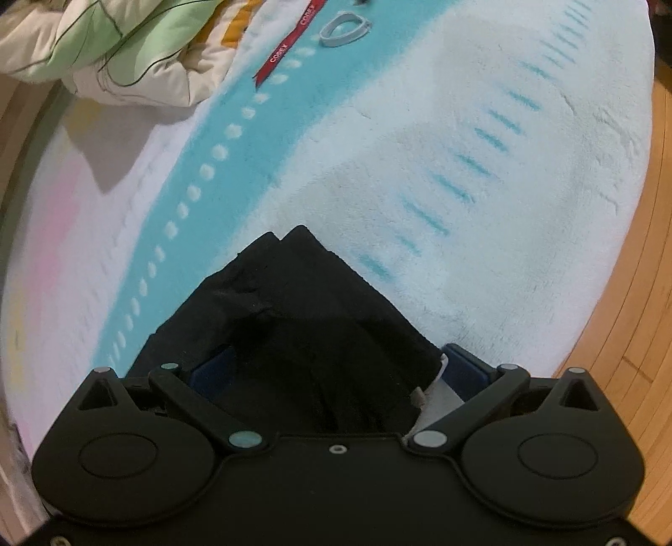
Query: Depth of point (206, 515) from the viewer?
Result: roughly 3.6 centimeters
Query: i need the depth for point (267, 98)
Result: roughly 21.8 centimeters
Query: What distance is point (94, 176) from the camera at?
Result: roughly 30.9 centimeters
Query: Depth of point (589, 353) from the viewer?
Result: roughly 12.9 centimeters
